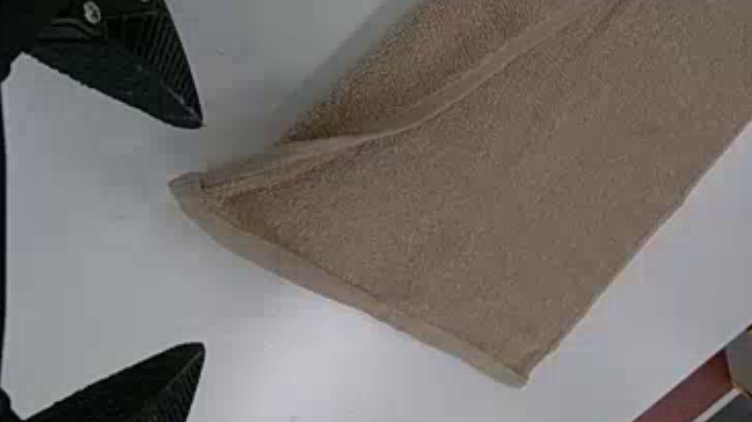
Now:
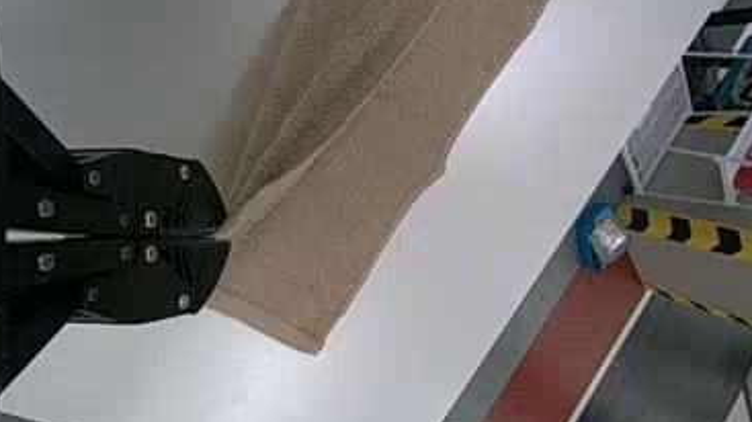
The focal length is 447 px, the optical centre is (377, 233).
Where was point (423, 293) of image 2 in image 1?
out of view
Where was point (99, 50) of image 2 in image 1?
[156, 223]
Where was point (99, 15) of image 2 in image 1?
[162, 190]
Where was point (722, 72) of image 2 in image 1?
out of view
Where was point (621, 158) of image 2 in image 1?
hidden
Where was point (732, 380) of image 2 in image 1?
out of view
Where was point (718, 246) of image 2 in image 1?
out of view
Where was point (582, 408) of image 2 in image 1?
out of view
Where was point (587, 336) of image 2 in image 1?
[647, 419]
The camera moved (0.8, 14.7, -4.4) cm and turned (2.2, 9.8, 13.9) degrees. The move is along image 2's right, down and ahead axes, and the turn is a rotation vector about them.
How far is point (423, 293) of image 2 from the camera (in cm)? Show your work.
Same point in image 1: out of view, so can't triangulate
Depth by eye: about 45.8 cm
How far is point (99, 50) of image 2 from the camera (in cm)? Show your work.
Same point in image 1: (156, 223)
Lens distortion: small
Without the rotation = (156, 223) rotated by (-2.2, -9.8, -13.9) degrees = (58, 309)
Parallax in y = 309 - 50 = 259 px
Pixels from centre = 309 - 233 = 76 px
Depth = (focal length * move down - pixels from centre * move ahead) / parallax = (447 * 14.7 - 76 * (-4.4)) / 259 = (6570.9 - (-334.4)) / 259 = 6905.3 / 259 = 26.7 cm
